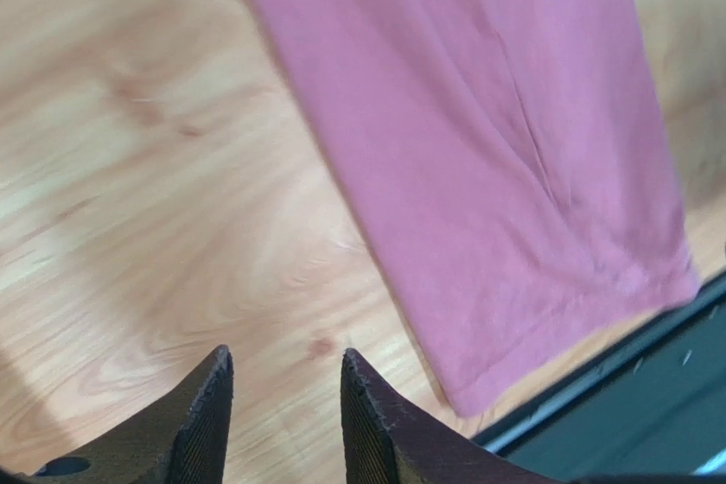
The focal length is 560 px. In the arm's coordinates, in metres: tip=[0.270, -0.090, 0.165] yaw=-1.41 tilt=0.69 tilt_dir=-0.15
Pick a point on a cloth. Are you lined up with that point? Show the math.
Cloth: at (470, 79)
Spot straight below the gripper: (215, 261)
Gap right in the image ≈ 0.147 m
Gap up in the image ≈ 0.100 m
Image right, in the arm's axes = (cos(yaw), sin(yaw)) = (cos(-1.41), sin(-1.41)) = (0.160, -0.987)
Image up, in the arm's axes = (-sin(yaw), cos(yaw)) = (0.987, 0.160)
Move = gap right × image right + gap up × image up = 0.147 × (0.160, -0.987) + 0.100 × (0.987, 0.160) = (0.122, -0.129) m
New position = tip + move = (0.270, -0.090) + (0.122, -0.129) = (0.392, -0.219) m
Length of the move = √(0.122² + (-0.129)²) = 0.178 m
Lined up (within 0.02 m)? 0.178 ≥ 0.02, so no
